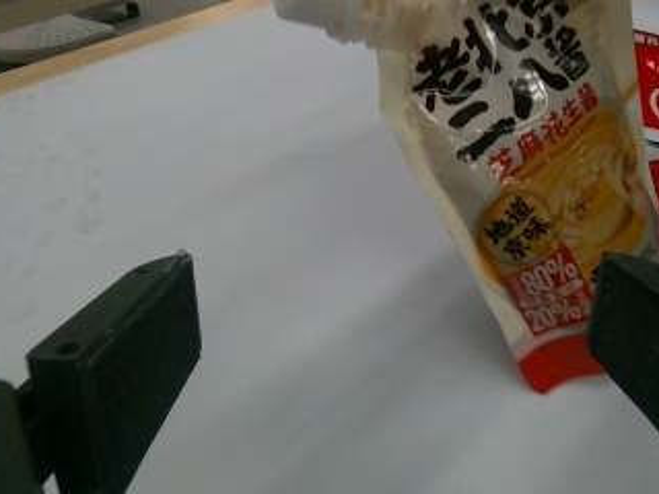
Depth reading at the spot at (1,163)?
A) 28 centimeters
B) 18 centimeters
A
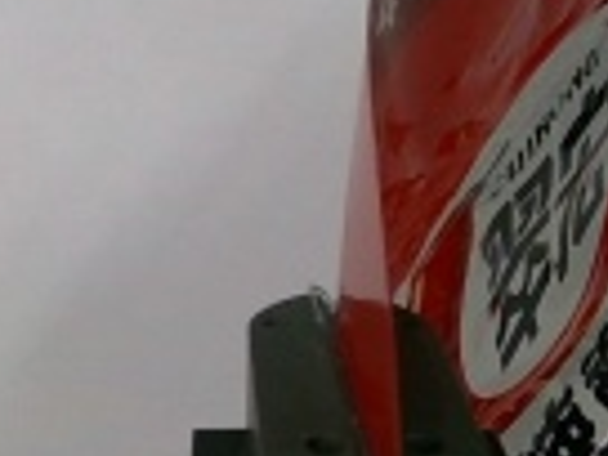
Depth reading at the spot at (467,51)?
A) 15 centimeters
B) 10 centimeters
B
